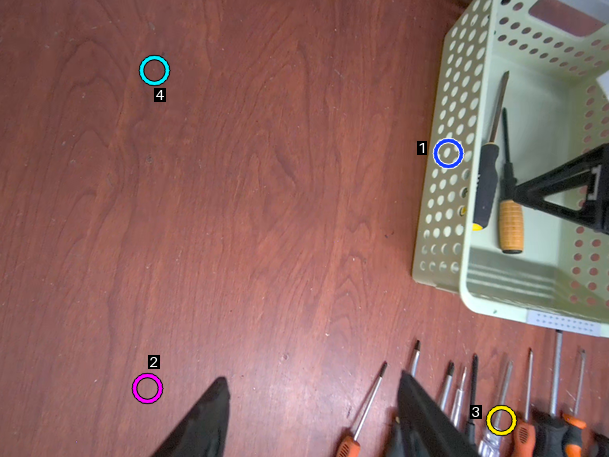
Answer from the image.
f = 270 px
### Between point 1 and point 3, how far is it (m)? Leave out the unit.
0.284

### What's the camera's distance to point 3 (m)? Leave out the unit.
0.287

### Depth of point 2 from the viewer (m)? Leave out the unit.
0.237

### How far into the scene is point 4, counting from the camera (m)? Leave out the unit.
0.257

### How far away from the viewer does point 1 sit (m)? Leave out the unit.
0.257

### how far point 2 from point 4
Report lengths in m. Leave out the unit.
0.268

